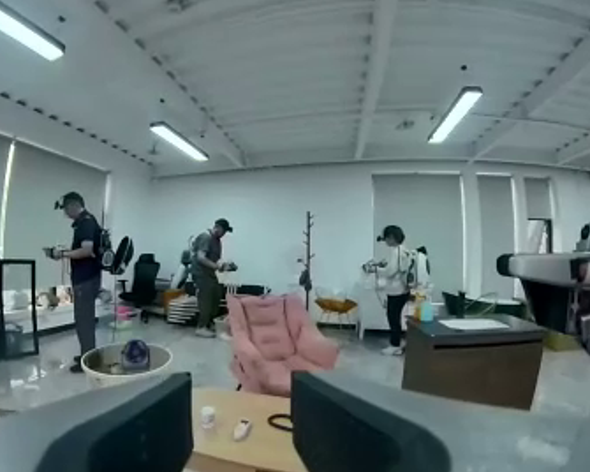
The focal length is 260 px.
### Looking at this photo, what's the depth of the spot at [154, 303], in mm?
3921 mm

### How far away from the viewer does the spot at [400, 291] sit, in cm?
314.9 cm

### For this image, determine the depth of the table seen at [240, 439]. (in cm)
82.3 cm

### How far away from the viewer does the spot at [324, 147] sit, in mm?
4173 mm

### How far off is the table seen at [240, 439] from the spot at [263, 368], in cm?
57.2 cm

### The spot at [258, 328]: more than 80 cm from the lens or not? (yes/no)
yes

